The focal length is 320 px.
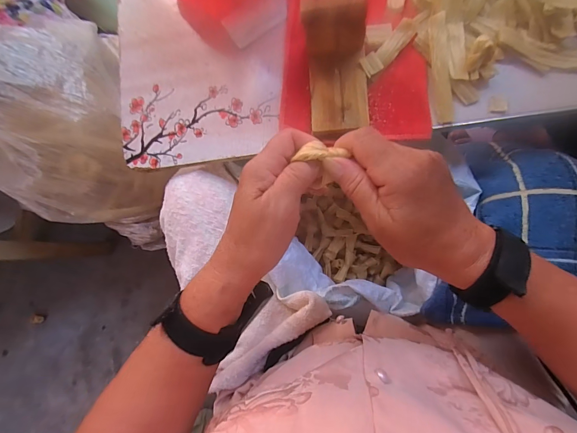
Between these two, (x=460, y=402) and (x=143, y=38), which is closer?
(x=460, y=402)

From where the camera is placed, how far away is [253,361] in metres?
0.37

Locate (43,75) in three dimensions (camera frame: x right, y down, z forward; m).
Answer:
(-0.335, -0.194, 0.451)

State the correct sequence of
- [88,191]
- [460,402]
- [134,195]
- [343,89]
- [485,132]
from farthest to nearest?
[485,132]
[134,195]
[88,191]
[343,89]
[460,402]

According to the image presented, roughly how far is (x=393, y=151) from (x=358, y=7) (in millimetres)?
164

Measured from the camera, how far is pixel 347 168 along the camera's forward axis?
0.712ft

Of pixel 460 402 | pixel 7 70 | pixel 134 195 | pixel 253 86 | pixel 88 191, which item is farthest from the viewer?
pixel 134 195

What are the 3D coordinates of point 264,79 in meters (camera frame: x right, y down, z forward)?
(-0.027, -0.160, 0.369)

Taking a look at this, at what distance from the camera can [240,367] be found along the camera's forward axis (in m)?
0.37

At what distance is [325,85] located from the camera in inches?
13.09

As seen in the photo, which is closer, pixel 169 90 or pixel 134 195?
pixel 169 90

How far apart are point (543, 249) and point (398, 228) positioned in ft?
0.67

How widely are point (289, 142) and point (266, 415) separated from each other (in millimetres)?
183

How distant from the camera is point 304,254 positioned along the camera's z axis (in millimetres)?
448

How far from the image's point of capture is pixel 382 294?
40.0 cm

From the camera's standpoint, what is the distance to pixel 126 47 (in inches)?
16.21

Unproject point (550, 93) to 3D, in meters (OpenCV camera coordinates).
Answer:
(0.267, -0.125, 0.307)

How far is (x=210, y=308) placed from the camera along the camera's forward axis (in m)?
0.23

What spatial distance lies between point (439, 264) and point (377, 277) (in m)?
0.33

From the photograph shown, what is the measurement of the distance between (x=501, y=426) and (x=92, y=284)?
3.503ft

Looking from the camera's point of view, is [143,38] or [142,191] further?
[142,191]

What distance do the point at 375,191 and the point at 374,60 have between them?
0.624 feet

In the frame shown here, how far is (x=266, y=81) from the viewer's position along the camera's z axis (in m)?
0.37
